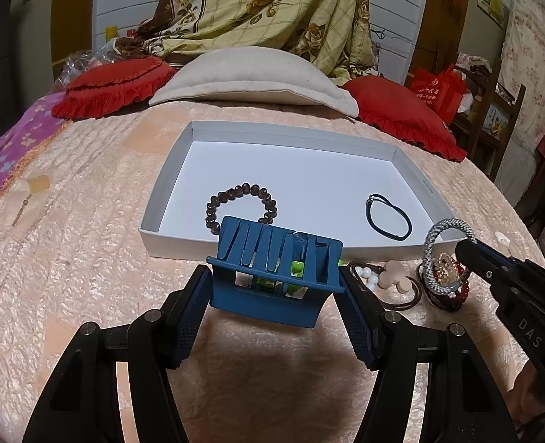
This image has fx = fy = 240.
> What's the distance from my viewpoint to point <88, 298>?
~5.5 inches
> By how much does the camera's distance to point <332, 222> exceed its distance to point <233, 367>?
~4.1 inches
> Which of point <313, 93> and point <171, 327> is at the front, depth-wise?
point <171, 327>
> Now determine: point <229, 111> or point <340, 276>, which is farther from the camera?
point <229, 111>
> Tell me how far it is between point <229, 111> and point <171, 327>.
~16.8 inches
